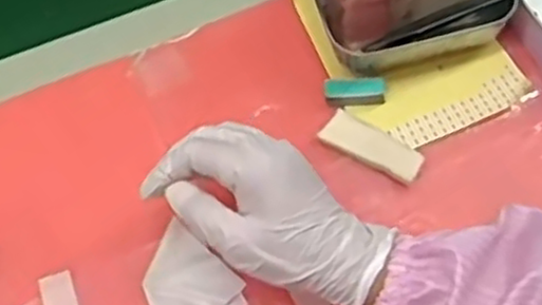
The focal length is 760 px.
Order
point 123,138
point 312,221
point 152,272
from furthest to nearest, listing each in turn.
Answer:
1. point 123,138
2. point 152,272
3. point 312,221

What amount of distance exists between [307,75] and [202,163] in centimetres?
15.1

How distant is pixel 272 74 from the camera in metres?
0.55

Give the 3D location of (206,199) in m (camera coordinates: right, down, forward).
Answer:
(-0.035, 0.026, 0.425)

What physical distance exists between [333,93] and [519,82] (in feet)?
0.43

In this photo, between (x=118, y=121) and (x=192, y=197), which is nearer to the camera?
(x=192, y=197)

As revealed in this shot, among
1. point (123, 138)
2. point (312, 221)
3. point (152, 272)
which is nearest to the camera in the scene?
point (312, 221)

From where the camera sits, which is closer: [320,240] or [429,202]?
[320,240]

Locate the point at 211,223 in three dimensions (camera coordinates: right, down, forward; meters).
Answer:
(-0.032, 0.038, 0.415)

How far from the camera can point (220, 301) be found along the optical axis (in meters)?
0.48

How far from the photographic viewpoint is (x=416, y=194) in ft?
1.65

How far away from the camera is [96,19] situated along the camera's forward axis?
601mm

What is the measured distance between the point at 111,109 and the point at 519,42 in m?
0.30

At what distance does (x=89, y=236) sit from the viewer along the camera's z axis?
50.5 cm

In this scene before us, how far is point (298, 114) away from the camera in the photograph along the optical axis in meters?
0.53

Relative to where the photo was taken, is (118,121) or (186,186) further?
(118,121)

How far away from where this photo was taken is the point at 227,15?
56.8 centimetres

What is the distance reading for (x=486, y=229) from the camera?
40.4 cm

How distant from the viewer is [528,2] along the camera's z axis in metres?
0.54

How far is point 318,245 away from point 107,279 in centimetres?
15.3

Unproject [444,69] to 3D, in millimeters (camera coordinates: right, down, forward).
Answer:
(125, -60, 543)

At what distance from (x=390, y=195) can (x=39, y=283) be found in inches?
9.06

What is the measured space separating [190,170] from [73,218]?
12.2 cm
